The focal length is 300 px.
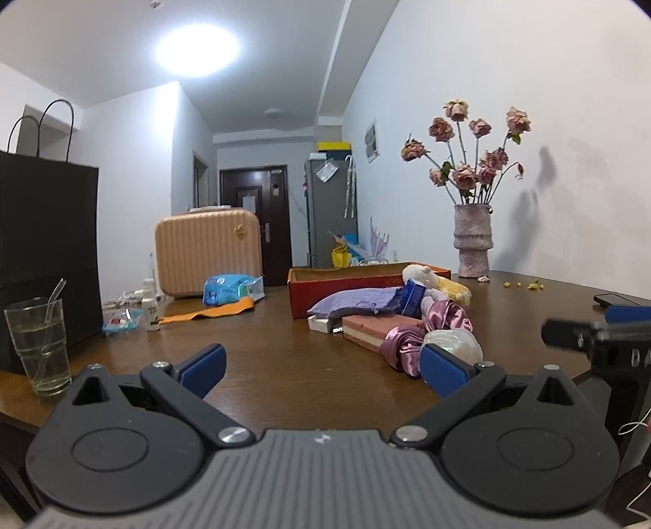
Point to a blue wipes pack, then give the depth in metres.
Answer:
[229, 288], 0.707 metres

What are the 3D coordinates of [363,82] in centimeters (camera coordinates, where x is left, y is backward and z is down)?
(-39.3, -261.7, -189.6)

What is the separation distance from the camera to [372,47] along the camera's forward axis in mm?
2164

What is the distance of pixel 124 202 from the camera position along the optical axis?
104.46 inches

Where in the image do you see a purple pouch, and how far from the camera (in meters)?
(354, 305), 0.452 meters

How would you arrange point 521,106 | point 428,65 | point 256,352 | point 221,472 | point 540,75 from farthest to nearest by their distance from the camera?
point 428,65 > point 521,106 > point 540,75 > point 256,352 > point 221,472

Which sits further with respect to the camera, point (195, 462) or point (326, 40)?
point (326, 40)

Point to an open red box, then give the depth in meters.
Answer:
[366,280], 0.572 meters

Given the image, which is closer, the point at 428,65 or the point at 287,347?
the point at 287,347

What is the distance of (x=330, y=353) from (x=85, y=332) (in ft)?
1.46

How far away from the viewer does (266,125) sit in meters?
4.45

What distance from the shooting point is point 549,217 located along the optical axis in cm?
76.6

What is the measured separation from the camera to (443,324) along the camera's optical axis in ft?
1.11

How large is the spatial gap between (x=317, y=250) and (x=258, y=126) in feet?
8.32

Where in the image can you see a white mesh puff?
(452, 344)

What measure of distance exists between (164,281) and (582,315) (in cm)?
101.1

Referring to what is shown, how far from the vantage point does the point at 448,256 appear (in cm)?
151.6

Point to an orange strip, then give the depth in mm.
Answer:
(207, 314), 603 mm

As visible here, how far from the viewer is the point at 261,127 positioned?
178.17 inches

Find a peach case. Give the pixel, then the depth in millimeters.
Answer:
[207,252], 799 millimeters

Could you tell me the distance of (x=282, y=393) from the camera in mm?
289

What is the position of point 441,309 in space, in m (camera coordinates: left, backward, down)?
(-0.142, -0.350, 0.046)

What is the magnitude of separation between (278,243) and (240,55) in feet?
10.63
